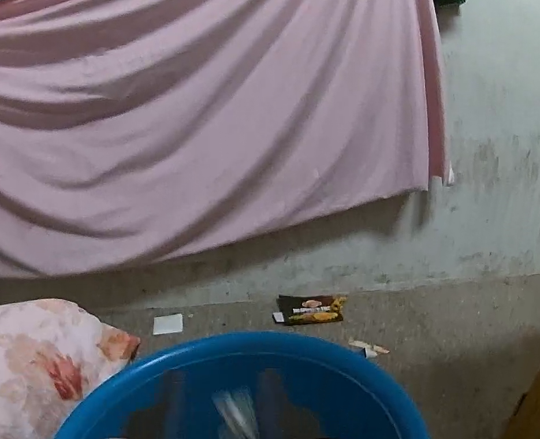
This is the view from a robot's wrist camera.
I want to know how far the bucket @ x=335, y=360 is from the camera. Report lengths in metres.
I'd say 0.262 metres.

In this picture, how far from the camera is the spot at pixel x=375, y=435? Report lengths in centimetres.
Close to 20.8 centimetres.

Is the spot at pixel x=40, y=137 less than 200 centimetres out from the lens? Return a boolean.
true

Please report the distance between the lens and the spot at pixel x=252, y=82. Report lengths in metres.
It's 0.901 metres away.

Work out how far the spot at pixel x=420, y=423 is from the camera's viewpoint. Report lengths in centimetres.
Estimated at 18.6 centimetres.

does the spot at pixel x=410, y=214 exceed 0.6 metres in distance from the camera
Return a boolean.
true

